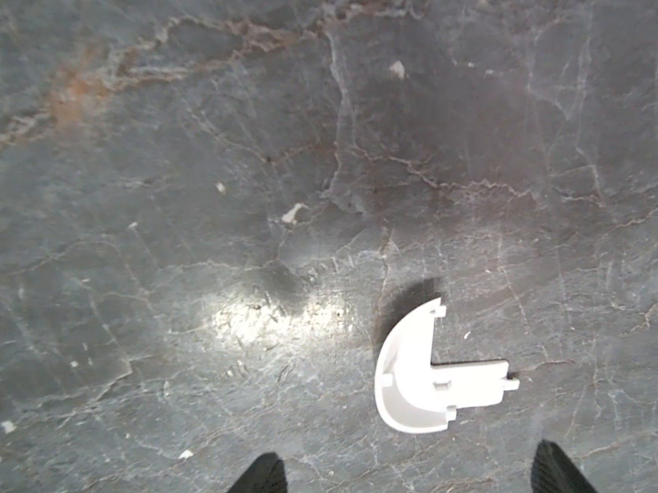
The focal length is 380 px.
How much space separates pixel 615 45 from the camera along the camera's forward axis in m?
0.098

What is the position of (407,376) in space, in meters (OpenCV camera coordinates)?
(0.029, 0.044, 0.134)

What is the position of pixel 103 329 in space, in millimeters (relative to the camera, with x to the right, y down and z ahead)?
(-66, 24, 131)

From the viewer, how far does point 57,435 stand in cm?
14.4

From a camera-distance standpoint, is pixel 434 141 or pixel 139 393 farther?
pixel 139 393

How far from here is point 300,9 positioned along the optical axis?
0.099 metres

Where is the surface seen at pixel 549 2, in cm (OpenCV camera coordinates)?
(5.9, -6.1, 9.6)

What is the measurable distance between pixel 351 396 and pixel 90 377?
0.274 feet

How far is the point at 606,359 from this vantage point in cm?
13.5

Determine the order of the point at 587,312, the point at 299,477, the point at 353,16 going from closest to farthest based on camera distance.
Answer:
the point at 353,16 → the point at 587,312 → the point at 299,477

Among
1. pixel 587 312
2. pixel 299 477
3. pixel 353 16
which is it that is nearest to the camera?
pixel 353 16

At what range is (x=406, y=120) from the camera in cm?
10.7

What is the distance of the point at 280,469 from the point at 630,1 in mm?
149

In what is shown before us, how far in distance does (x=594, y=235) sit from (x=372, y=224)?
0.254 ft

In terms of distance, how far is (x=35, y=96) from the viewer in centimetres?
10.9

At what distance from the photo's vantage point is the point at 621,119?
104 mm

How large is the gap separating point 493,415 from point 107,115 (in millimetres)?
158

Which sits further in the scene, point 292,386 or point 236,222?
point 292,386

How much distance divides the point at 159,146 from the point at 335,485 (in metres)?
0.133

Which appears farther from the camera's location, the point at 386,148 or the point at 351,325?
the point at 351,325

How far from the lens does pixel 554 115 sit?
10.5 centimetres

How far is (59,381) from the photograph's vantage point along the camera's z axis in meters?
0.137
